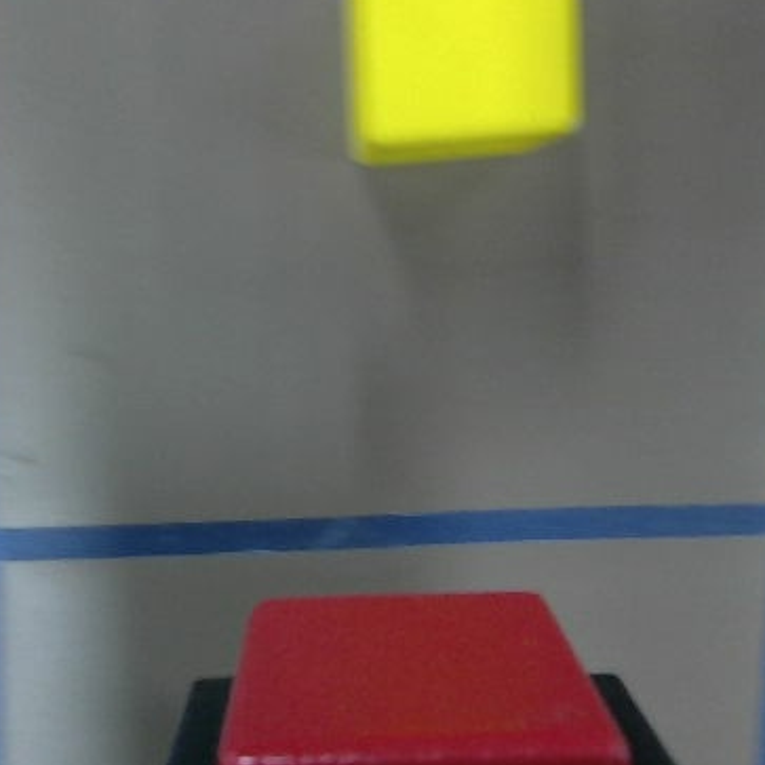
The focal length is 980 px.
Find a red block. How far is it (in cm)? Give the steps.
Location: (416, 738)
Edges: (222, 737), (622, 737)
Size in the image = 622 - 222 = 400 px
True size ≈ 4.9 cm
Distance from the camera = focal length * true size / size in the image = 980 * 4.9 / 400 = 12.0 cm
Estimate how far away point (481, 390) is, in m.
0.29
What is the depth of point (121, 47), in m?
0.27
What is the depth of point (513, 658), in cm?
13.2
